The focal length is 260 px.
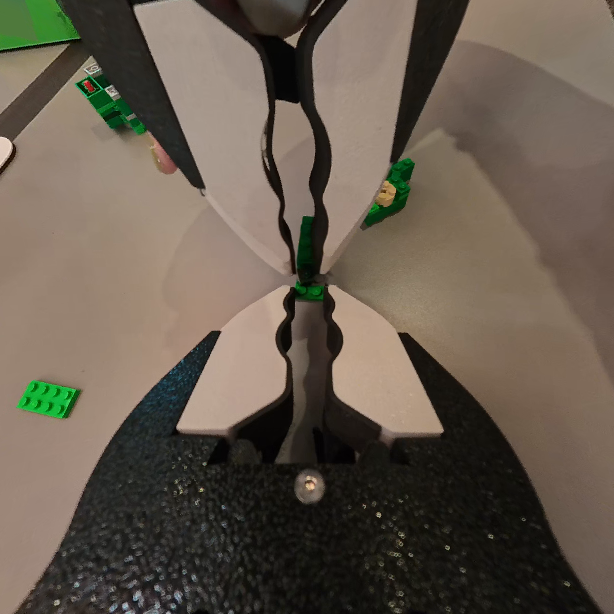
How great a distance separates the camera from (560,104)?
213 millimetres

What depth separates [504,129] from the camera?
208 mm

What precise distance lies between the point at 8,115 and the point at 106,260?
0.26 meters

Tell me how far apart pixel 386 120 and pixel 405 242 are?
108mm

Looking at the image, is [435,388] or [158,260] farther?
[158,260]

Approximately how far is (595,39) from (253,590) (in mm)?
451

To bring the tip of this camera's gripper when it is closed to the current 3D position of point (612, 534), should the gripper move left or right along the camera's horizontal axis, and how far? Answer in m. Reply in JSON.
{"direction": "right", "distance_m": 0.131}

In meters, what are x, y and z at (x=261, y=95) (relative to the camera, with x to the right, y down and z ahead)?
(-0.012, -0.058, 0.070)

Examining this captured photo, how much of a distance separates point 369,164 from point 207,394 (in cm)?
8.9

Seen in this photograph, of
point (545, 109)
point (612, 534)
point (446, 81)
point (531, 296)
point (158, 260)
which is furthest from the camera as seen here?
point (446, 81)

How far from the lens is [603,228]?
6.55 inches

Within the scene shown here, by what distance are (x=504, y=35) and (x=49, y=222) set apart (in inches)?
18.00

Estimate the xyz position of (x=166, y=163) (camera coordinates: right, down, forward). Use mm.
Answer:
(-57, -58, 104)

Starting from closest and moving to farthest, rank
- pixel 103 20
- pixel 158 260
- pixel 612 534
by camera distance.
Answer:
pixel 103 20, pixel 612 534, pixel 158 260

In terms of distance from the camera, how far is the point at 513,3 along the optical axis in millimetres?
277

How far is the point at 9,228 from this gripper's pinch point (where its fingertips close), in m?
0.26

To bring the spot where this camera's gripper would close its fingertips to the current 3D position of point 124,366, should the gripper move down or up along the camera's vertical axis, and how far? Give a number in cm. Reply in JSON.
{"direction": "down", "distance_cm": 4.6}

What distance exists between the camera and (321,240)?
106 mm

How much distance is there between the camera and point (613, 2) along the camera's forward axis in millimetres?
276

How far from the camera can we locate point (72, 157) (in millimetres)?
243

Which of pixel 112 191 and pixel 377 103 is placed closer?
pixel 377 103

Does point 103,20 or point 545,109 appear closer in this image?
point 103,20

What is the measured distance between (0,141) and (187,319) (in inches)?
11.75

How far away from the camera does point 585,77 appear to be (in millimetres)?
223

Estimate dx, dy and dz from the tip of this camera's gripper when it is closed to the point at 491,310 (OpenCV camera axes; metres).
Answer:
(0.109, 0.011, 0.009)

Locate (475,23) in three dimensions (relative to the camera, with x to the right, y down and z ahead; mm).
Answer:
(175, -296, 269)

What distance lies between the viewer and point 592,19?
0.25m
